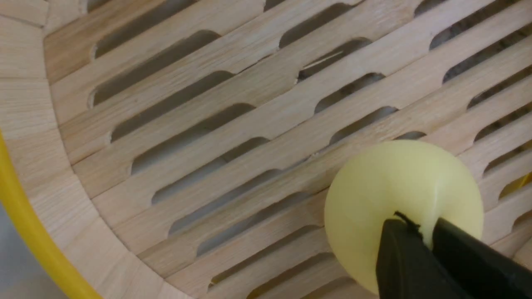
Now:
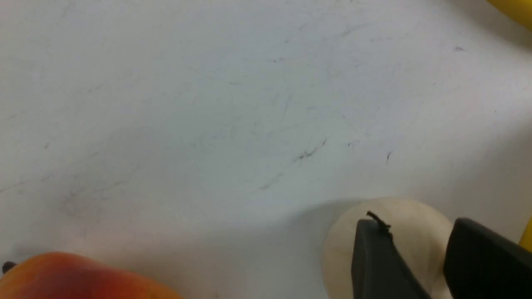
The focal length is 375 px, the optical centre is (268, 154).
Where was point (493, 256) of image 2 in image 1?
on the gripper
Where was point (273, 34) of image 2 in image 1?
out of view
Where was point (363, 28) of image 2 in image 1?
out of view
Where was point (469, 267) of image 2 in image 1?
on the gripper
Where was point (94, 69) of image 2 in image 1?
out of view
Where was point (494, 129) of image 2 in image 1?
out of view
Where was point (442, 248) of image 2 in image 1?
on the gripper
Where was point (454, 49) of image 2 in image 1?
out of view
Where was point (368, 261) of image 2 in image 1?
on the gripper
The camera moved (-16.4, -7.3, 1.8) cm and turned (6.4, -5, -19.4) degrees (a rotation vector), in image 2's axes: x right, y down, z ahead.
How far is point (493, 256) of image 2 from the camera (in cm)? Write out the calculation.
In image 1: it moves with the camera, so can't triangulate
Estimated depth ≈ 9.4 cm
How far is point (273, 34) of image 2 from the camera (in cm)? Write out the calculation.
In image 1: out of view, so can't triangulate
Estimated depth ≈ 15.4 cm
